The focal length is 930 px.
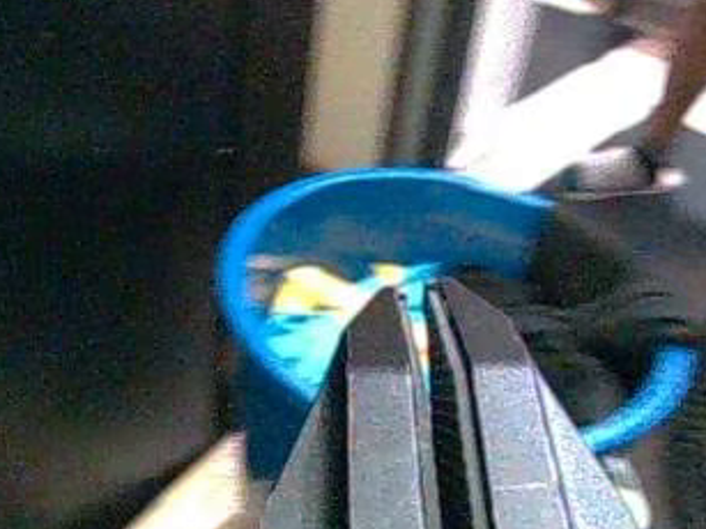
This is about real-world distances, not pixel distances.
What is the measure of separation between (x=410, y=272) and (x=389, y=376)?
0.69 m

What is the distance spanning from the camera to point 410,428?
8.3cm

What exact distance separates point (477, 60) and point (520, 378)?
4.924ft

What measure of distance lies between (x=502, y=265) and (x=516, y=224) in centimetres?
3.8

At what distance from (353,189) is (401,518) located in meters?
0.66

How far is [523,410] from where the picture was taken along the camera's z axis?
0.09 meters

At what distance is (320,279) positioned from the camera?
0.74 metres

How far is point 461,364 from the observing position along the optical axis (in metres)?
0.09

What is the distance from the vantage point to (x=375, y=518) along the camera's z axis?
7.5 cm

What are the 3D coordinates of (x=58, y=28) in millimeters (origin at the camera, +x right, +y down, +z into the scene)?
(-172, -137, 530)

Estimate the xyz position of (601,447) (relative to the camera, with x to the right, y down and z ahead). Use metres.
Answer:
(0.129, 0.095, 0.502)

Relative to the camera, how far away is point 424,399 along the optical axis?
0.287 ft

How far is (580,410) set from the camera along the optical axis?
1.992 feet

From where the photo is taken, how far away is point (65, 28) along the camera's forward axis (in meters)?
0.54

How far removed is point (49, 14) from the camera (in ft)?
1.71

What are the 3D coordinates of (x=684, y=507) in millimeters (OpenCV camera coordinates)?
(229, 168, 671)
